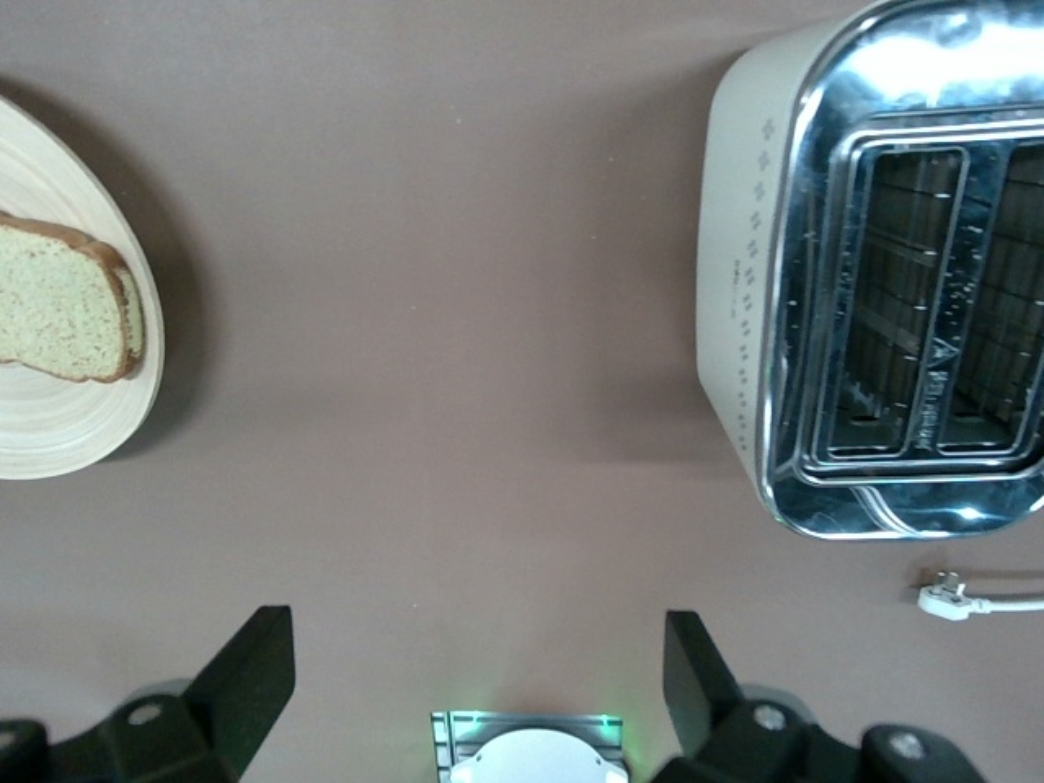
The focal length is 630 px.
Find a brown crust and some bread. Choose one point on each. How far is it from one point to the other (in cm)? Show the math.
Brown crust: at (100, 252), depth: about 41.8 cm
Bread: at (70, 302), depth: about 43.4 cm
Offset in the image plane: about 4.4 cm
Depth offset = 43.4 - 41.8 = 1.6 cm
Total distance = sqrt(offset in the image plane^2 + depth offset^2) = sqrt(4.4^2 + 1.6^2) = 4.7 cm
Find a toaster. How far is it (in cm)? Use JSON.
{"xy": [904, 113], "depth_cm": 24.1}
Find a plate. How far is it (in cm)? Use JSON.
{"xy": [59, 424], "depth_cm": 49.8}
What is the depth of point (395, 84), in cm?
41.1
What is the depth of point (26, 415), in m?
0.502
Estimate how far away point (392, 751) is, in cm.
67.5
